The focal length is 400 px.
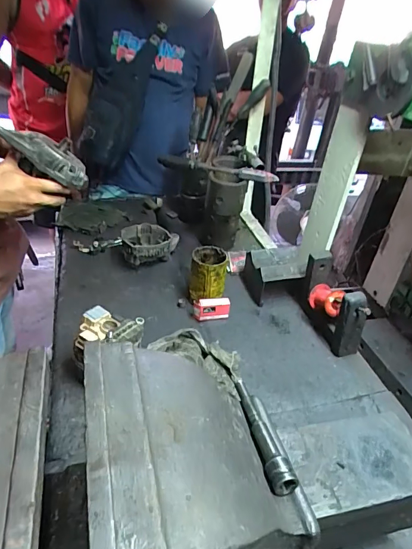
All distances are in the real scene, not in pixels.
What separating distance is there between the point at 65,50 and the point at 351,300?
1275 mm

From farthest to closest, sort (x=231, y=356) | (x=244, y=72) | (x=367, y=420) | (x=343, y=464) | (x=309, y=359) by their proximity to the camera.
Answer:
(x=244, y=72) > (x=309, y=359) > (x=231, y=356) > (x=367, y=420) > (x=343, y=464)

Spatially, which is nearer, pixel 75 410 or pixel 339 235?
pixel 75 410

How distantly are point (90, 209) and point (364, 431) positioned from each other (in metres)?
0.99

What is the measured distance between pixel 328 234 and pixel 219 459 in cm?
89.6

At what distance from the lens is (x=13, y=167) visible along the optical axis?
66.4 cm

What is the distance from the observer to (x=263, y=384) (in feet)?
2.38

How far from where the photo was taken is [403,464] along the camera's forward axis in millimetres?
444

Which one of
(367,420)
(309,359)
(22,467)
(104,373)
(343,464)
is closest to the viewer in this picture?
(22,467)

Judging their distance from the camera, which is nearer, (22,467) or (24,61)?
(22,467)

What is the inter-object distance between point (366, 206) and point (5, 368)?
254.7 centimetres

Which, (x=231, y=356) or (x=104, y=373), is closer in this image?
(x=104, y=373)

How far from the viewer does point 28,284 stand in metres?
2.16

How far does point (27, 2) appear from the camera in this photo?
49.79 inches

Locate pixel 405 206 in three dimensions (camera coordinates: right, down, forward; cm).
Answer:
(60.5, -20.5, 122.4)

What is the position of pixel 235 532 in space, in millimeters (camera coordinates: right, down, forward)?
(20, 177, 277)

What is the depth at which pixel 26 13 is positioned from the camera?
4.165ft

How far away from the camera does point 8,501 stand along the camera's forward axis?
25.5 centimetres

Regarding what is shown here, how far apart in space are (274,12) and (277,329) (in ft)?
2.64

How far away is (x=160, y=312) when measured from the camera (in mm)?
859

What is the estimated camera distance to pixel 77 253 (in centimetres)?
102.5

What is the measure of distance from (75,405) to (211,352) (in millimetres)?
234

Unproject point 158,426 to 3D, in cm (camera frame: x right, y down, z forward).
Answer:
(-3.8, 12.1, 32.0)
